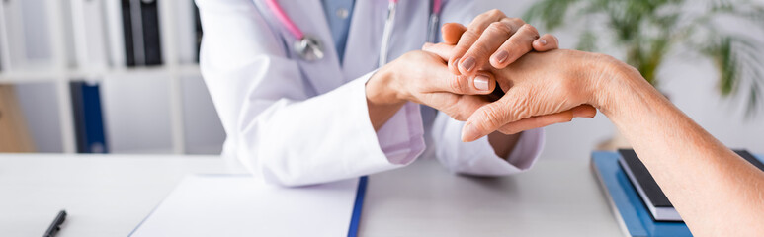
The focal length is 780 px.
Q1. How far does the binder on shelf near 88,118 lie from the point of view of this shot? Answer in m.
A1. Approximately 2.40m.

